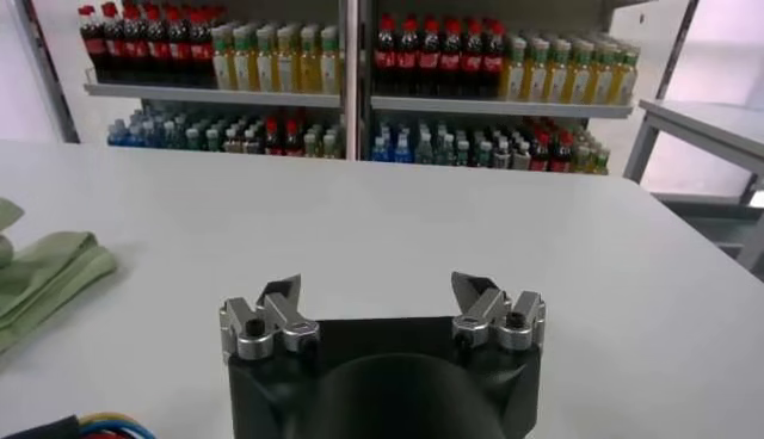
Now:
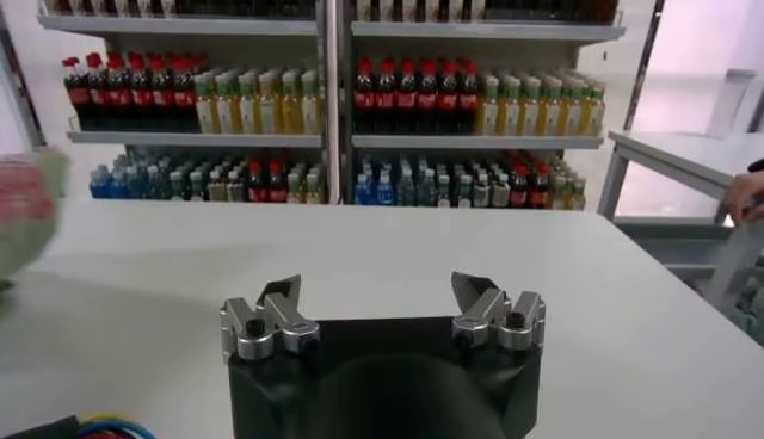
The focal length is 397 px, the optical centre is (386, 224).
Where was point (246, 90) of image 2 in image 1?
[264, 45]
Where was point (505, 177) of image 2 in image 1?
[526, 145]
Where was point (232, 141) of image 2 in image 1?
[248, 98]
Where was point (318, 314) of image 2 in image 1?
[340, 263]
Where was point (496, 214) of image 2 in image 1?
[521, 175]
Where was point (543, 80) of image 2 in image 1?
[573, 43]
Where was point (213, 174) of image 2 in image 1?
[229, 132]
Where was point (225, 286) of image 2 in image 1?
[245, 233]
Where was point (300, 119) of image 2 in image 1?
[318, 78]
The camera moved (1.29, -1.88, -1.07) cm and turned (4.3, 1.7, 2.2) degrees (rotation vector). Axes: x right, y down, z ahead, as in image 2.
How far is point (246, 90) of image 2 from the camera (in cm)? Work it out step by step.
In image 1: (264, 45)
Lens distortion: small
Corrected for the turn = (264, 45) rotated by (-4.3, -1.7, -2.2) degrees = (249, 83)
Disparity in y = 83 - 90 = -7 px, too small to triangulate
Depth by eye: about 133.5 cm
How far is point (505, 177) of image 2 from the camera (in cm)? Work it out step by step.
In image 1: (526, 145)
Lens distortion: small
Corrected for the turn = (526, 145) rotated by (-4.3, -1.7, -2.2) degrees = (509, 171)
Disparity in y = 171 - 177 = -6 px, too small to triangulate
Depth by eye: about 142.9 cm
